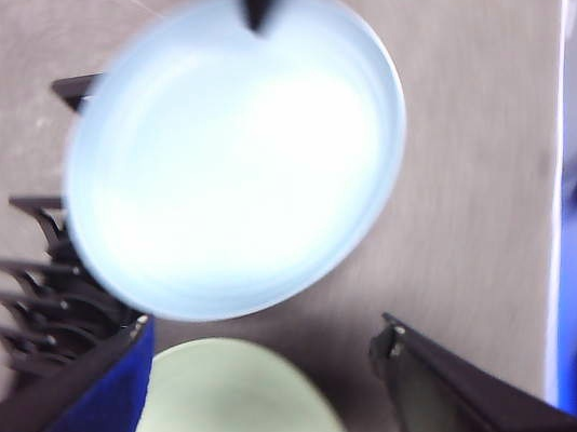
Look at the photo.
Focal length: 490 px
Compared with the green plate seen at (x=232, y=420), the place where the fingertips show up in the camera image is higher.
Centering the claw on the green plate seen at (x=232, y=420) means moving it 0.023 m to the left and 0.153 m down.
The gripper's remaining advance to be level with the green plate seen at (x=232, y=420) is 0.149 m.
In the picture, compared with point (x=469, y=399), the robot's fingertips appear higher.
